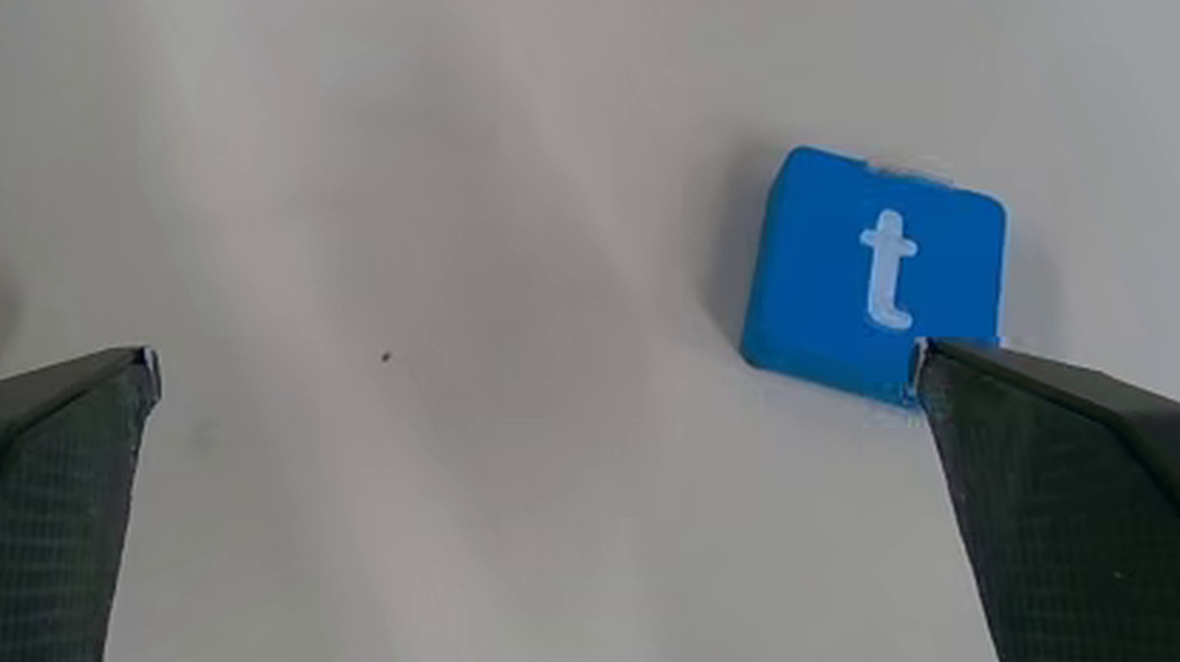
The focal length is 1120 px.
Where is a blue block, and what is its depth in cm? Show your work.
Pixel: (881, 261)
Edges: (761, 250), (996, 313)
Size in pixels = √((996 − 761)² + (313 − 250)²) = 243 px
Real size ≈ 3.2 cm
Depth = focal length × real size / size in pixels = 1120 × 3.2 / 243 = 14.7 cm
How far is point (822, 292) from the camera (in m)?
0.149
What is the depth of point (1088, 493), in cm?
7.6
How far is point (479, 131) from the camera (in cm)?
16.6
